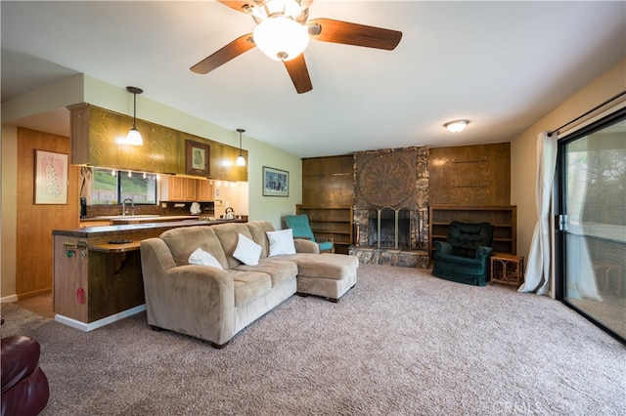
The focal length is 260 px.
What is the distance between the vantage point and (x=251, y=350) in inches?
82.9

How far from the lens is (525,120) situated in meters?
3.66

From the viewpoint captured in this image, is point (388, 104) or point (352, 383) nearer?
point (352, 383)

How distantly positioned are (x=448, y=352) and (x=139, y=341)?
2601 millimetres

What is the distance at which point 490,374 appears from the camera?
181cm

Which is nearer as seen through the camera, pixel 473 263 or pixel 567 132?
pixel 567 132

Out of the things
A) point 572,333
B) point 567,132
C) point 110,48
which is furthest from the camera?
point 567,132

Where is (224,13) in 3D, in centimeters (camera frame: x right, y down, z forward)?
(-56, -124, 164)

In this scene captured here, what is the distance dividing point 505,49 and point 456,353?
7.90 ft

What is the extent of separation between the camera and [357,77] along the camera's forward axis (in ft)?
8.12

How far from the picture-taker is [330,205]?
20.5ft

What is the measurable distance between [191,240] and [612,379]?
3.53 metres

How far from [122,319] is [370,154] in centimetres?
502

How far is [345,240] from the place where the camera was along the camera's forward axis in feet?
20.0

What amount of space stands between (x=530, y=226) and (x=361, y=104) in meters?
3.20

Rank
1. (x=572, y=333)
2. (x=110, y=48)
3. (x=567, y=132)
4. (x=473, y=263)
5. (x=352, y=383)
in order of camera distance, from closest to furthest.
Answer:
(x=352, y=383), (x=110, y=48), (x=572, y=333), (x=567, y=132), (x=473, y=263)

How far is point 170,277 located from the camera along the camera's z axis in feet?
7.59

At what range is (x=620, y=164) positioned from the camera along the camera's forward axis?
7.52 feet

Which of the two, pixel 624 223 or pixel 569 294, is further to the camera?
pixel 569 294

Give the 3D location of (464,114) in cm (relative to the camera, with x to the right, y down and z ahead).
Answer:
(201, -124, 344)

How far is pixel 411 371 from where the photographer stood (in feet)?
6.02

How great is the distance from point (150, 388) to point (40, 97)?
3.21 m

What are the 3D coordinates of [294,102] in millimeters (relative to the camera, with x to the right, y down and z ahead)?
(-213, -1252, 3055)
